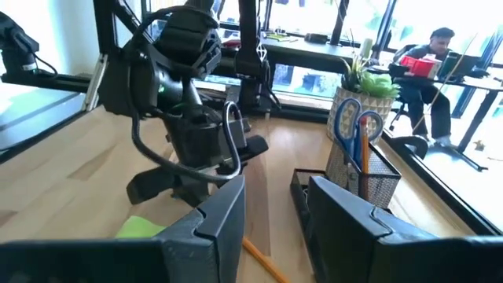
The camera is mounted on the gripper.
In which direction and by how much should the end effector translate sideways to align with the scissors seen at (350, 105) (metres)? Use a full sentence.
The left/right gap between the gripper fingers and the scissors seen at (350, 105) measures 0.128 m right.

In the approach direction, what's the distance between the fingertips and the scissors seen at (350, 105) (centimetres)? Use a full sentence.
The gripper's remaining advance to be level with the scissors seen at (350, 105) is 27.8 cm.

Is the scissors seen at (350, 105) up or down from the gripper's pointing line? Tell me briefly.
You'd move down.

